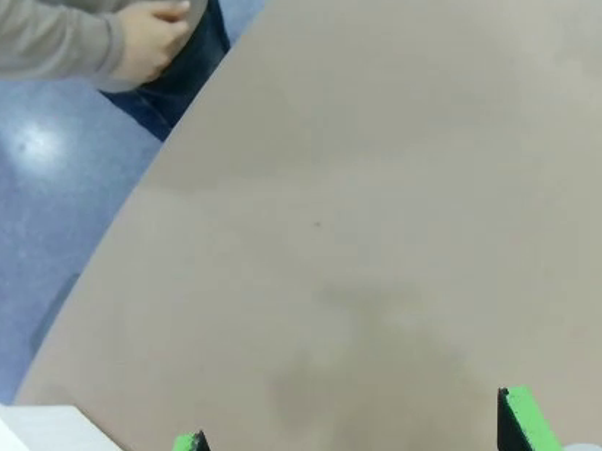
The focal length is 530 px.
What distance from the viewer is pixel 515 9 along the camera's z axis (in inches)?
19.84

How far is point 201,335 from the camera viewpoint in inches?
18.82

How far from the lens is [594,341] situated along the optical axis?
0.422 meters

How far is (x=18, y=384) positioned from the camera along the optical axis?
1526 mm

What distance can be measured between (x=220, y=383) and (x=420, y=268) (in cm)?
21.0

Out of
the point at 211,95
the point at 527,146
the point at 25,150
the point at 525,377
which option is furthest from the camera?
the point at 25,150

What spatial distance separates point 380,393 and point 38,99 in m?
1.754

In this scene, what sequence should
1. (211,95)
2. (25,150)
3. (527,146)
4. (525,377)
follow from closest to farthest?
1. (525,377)
2. (527,146)
3. (211,95)
4. (25,150)

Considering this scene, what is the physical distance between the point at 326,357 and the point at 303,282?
7.0 centimetres

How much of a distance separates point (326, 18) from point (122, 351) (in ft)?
1.305

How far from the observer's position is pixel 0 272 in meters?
1.624

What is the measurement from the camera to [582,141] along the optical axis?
0.463 m

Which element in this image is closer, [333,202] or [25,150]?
[333,202]

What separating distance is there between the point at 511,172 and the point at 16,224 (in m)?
1.667

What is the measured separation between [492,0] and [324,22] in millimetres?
183

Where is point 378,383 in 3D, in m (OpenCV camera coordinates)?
(0.068, 0.138, 0.445)

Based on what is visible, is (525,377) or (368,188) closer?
(525,377)

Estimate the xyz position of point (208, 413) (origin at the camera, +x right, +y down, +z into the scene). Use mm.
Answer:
(-86, 173, 461)

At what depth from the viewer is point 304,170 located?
1.631 feet

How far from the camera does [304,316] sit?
46.7 centimetres

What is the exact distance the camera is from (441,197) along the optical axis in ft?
1.549

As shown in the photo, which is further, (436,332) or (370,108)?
(370,108)

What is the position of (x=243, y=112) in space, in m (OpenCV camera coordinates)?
(-0.058, -0.113, 0.520)
